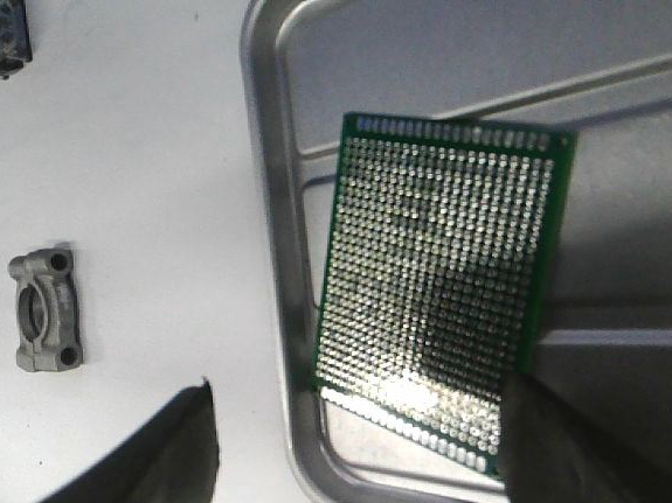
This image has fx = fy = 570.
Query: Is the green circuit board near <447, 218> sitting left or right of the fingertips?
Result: right
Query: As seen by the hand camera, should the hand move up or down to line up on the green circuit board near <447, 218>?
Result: up
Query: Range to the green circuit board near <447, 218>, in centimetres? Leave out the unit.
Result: 13.5
